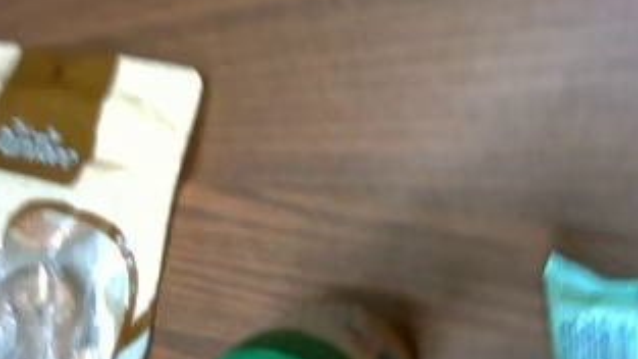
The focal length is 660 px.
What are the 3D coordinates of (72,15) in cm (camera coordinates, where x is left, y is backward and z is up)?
(12.4, -32.9, 8.2)

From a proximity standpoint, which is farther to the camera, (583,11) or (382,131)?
(382,131)

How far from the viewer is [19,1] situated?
1.116 ft

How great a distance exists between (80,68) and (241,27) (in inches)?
3.34

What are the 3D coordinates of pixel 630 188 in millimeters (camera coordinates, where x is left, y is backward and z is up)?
(-115, -249, -4)

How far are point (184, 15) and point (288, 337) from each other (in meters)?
0.17

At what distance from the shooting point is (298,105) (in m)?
0.29

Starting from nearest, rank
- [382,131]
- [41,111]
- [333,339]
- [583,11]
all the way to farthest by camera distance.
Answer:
[333,339] → [583,11] → [382,131] → [41,111]

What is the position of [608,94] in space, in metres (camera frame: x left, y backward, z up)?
(-0.108, -0.250, 0.031)

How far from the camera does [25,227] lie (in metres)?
0.31

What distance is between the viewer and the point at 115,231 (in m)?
0.30

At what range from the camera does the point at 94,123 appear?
303 millimetres

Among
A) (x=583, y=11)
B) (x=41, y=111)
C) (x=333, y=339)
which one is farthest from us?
(x=41, y=111)

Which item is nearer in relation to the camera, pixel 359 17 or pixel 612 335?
pixel 612 335

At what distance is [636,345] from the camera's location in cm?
22.7

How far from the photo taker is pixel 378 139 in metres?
0.28

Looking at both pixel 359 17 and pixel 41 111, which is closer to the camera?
pixel 359 17

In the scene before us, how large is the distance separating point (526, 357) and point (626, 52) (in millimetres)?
122

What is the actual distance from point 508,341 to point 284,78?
145mm

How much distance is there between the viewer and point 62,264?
0.31 m

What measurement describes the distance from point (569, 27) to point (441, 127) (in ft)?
0.20

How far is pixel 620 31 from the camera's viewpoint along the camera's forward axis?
24.9cm

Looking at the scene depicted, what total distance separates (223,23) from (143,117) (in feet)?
0.18
